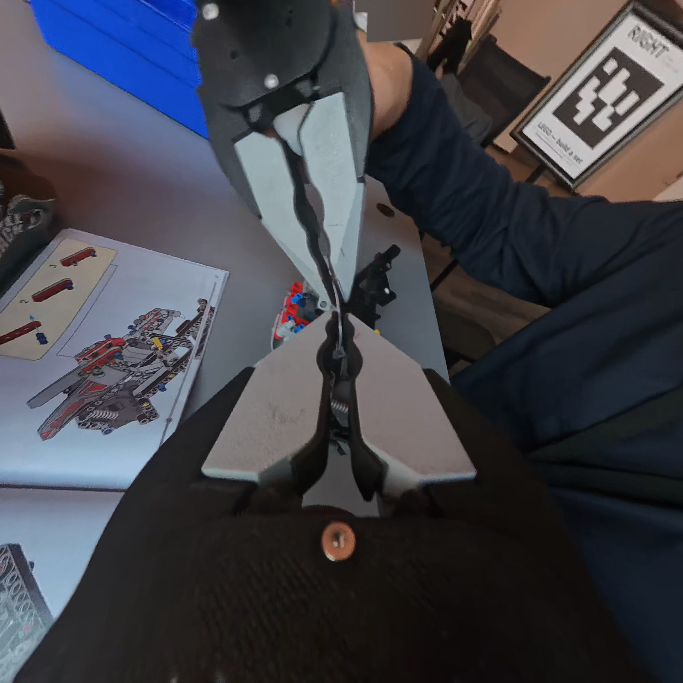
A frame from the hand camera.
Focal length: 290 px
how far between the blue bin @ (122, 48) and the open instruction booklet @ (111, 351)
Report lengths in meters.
0.391 m.
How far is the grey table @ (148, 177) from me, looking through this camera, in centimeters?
30.8 cm.
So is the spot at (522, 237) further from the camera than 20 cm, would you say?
Yep.
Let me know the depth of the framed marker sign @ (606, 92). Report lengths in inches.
27.7 in.
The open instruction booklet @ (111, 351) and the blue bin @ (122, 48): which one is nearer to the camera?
The open instruction booklet.
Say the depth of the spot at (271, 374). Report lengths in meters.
0.093 m.
